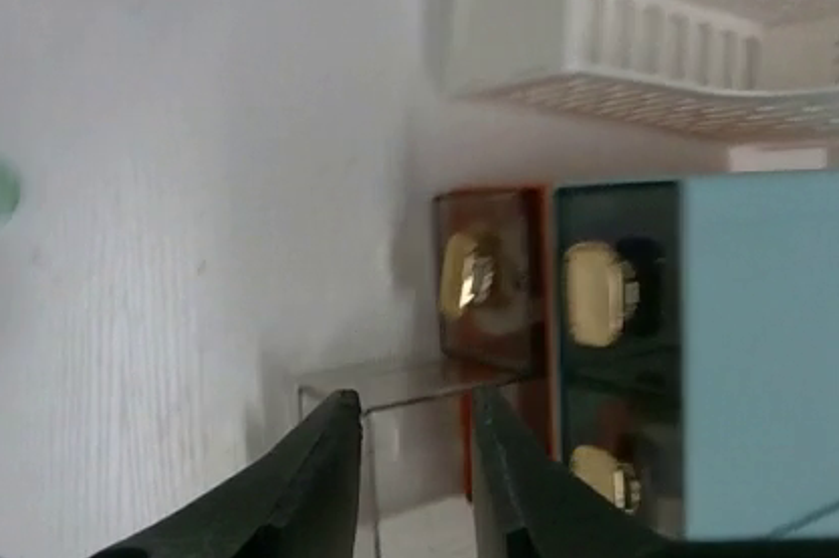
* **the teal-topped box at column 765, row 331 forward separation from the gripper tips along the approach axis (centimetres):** 10.9
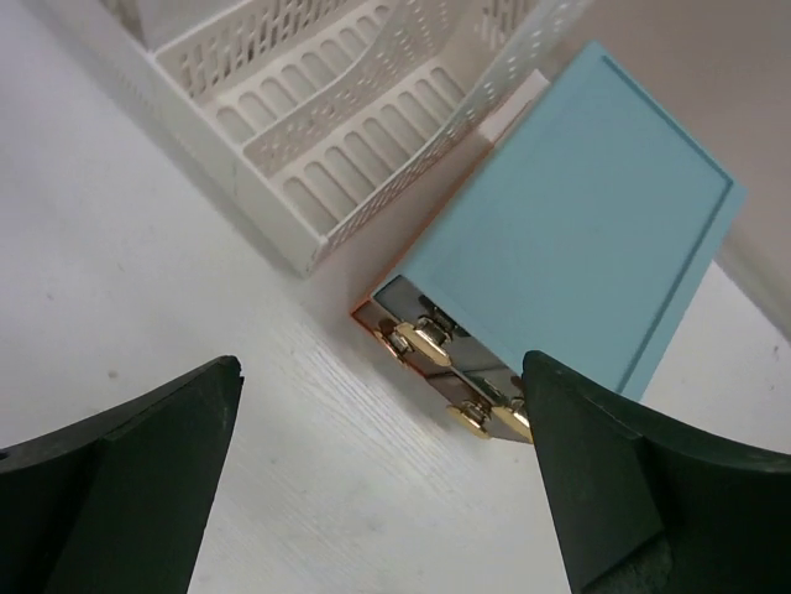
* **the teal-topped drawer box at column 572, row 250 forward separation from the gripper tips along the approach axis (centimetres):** 13.7
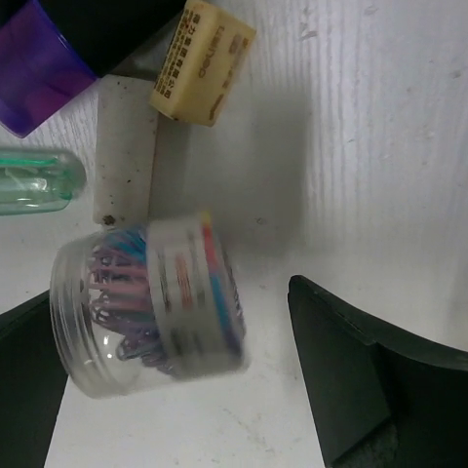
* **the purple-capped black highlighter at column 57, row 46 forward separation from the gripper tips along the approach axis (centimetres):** 2.9
